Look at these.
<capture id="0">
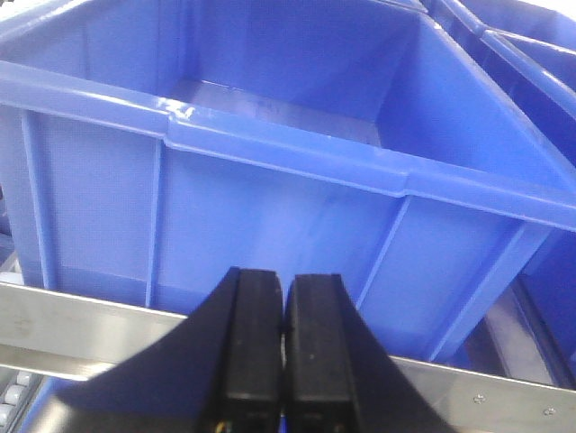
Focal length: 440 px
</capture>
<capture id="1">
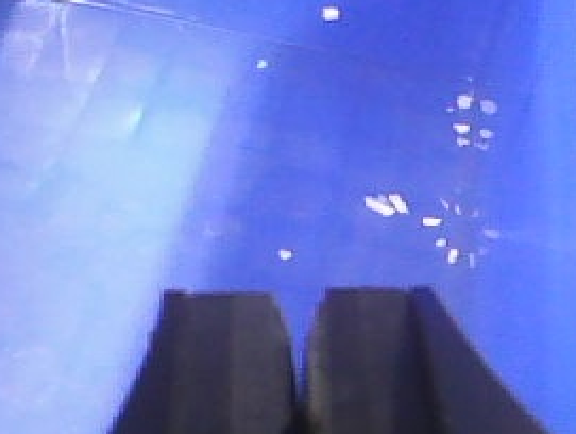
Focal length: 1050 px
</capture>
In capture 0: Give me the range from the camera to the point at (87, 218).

around 10.8 inches

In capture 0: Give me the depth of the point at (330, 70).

around 26.0 inches

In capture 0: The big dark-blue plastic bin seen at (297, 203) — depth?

around 10.1 inches

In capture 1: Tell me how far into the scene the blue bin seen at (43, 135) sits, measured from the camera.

around 18.7 inches

